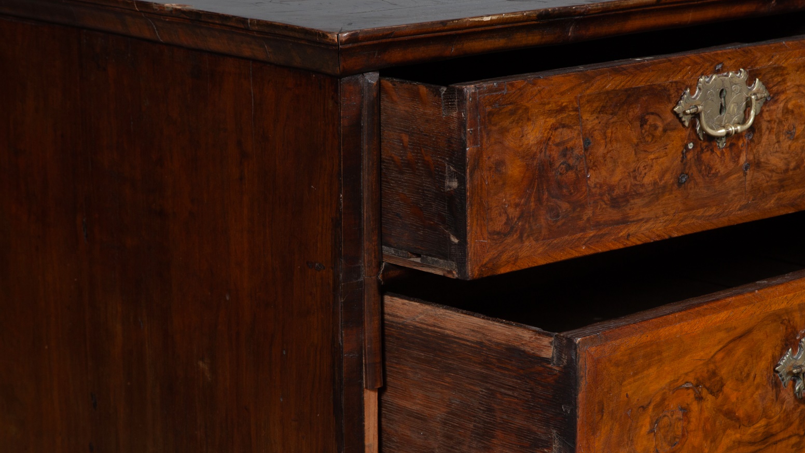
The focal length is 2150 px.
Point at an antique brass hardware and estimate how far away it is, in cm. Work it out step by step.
Position in the image: (722, 105)
Edges: (677, 118), (766, 92)
Size in pixels = √((766 - 677)² + (118 - 92)²) = 93 px
Actual size ≈ 8.4 cm
Distance from the camera = focal length × actual size / size in pixels = 2150 × 8.4 / 93 = 194.2 cm
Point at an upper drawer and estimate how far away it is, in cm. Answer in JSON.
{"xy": [643, 145], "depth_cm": 190.1}
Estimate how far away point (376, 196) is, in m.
1.839
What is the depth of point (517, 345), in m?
1.809
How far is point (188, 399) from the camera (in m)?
1.985
